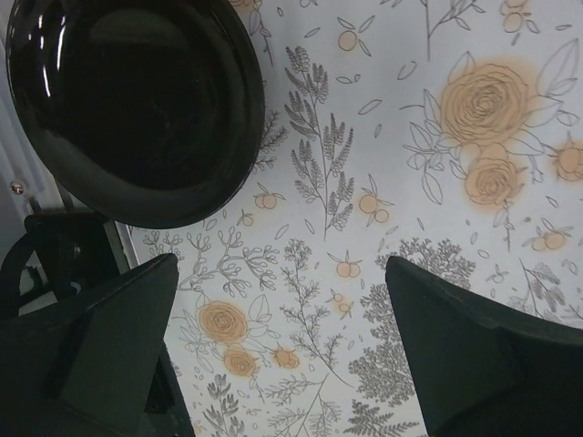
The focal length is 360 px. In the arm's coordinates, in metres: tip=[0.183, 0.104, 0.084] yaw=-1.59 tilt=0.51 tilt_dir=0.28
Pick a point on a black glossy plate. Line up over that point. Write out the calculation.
Black glossy plate: at (138, 95)
Where the gripper would land: (303, 204)
Gap right in the image ≈ -0.093 m
Gap up in the image ≈ 0.063 m
Image right, in the arm's axes = (cos(yaw), sin(yaw)) = (cos(-1.59), sin(-1.59)) = (-0.019, -1.000)
Image up, in the arm's axes = (-sin(yaw), cos(yaw)) = (1.000, -0.019)
Move = gap right × image right + gap up × image up = -0.093 × (-0.019, -1.000) + 0.063 × (1.000, -0.019) = (0.065, 0.092) m
New position = tip + move = (0.183, 0.104) + (0.065, 0.092) = (0.248, 0.196) m
Distance to move = √(0.065² + 0.092²) = 0.113 m
Already lined up (within 0.02 m)? 0.113 ≥ 0.02, so no
